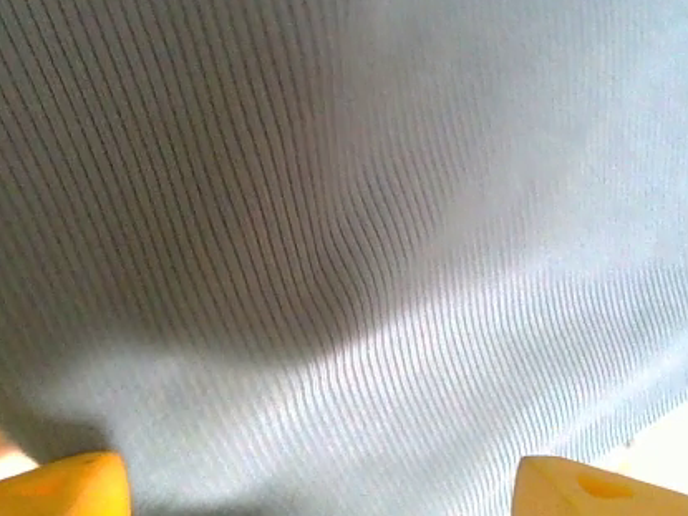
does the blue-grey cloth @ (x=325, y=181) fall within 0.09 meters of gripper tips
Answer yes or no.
Yes.

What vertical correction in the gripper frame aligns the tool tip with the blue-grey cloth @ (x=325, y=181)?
Up 0.037 meters.

